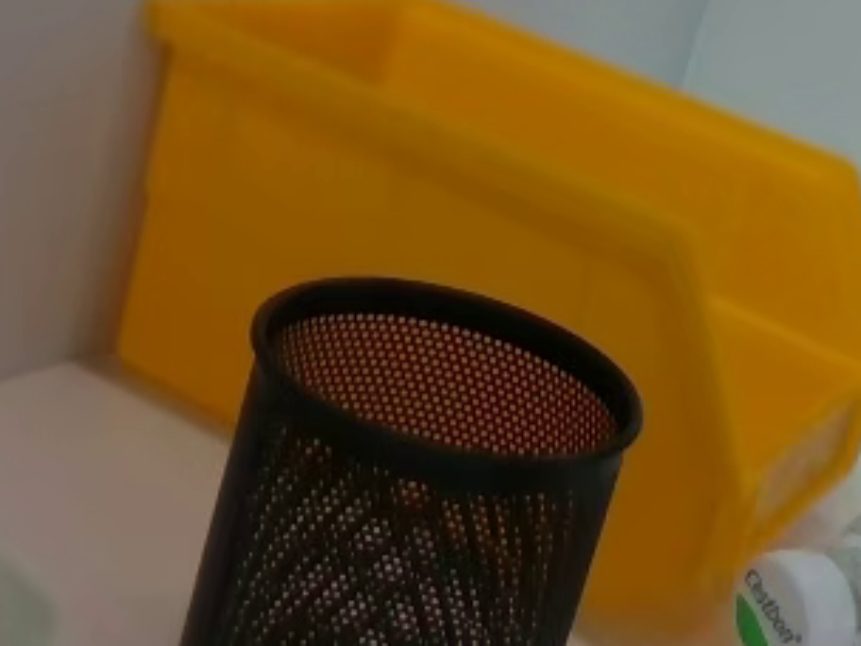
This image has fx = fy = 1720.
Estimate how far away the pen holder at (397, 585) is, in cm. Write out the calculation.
Physical size ≈ 7.7 cm
Edges: (210, 525), (577, 610)
Size in the image = √((577 − 210)² + (610 − 525)²) = 377 px
Distance from the camera = focal length × physical size ÷ size in the image = 1720 × 7.7 ÷ 377 = 35.1 cm
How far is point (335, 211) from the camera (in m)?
0.491
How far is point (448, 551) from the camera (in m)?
0.333
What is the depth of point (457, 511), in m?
0.329
